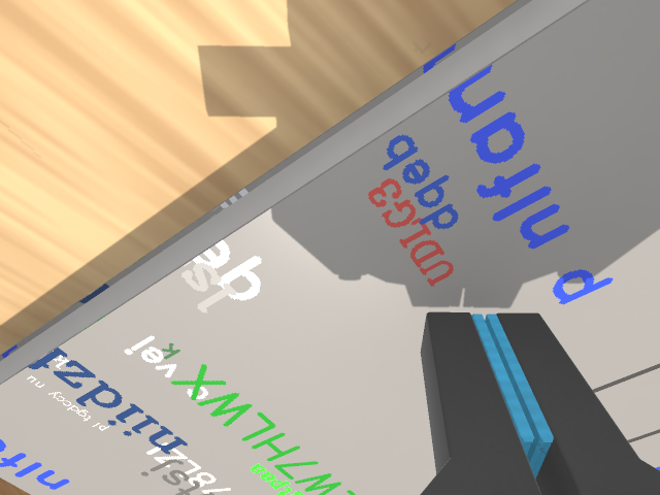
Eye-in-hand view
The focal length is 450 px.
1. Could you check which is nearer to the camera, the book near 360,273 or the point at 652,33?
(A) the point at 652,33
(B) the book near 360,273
(A) the point at 652,33
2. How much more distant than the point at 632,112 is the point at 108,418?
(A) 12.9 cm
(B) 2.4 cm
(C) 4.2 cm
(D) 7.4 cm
(C) 4.2 cm
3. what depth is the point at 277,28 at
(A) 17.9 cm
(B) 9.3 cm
(B) 9.3 cm
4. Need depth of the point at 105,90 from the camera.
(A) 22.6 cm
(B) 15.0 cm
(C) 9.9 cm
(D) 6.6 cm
(C) 9.9 cm
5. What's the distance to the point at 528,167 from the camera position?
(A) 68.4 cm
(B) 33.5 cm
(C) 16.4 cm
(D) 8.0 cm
(D) 8.0 cm
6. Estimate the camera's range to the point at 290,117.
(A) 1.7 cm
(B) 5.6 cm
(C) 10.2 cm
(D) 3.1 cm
(C) 10.2 cm
